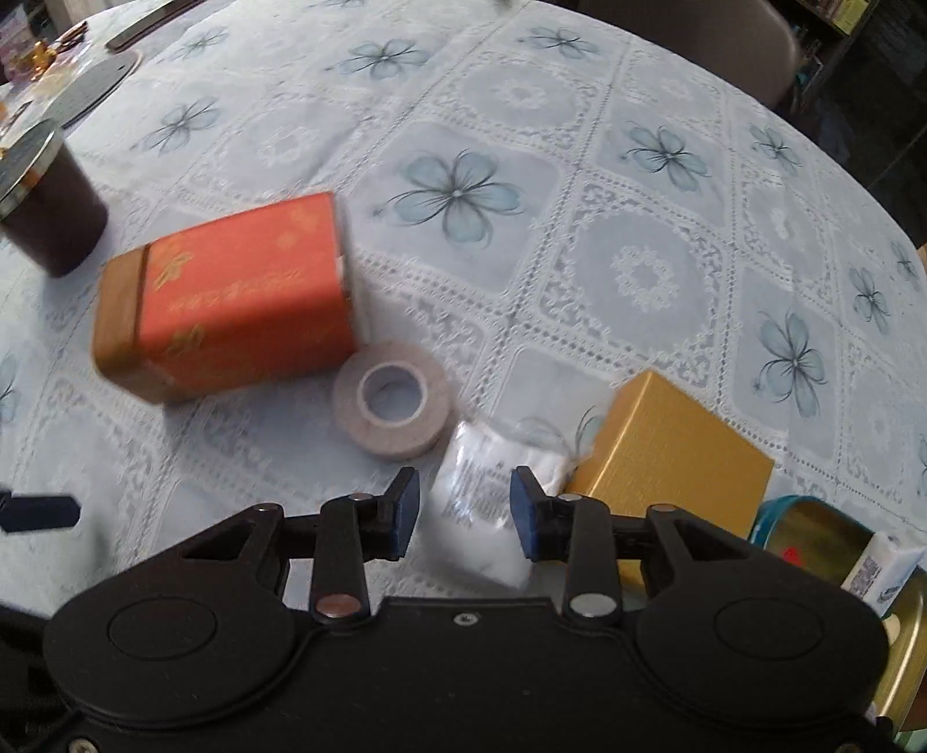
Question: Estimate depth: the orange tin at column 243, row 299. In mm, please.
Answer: Approx. 146 mm

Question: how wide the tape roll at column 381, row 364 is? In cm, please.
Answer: Approx. 5.1 cm

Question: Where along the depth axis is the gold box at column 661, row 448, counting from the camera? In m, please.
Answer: Approx. 0.171 m

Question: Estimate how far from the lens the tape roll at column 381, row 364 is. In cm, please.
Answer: Approx. 18.4 cm

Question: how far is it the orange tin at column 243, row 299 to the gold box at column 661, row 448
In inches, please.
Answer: Approx. 7.1 in

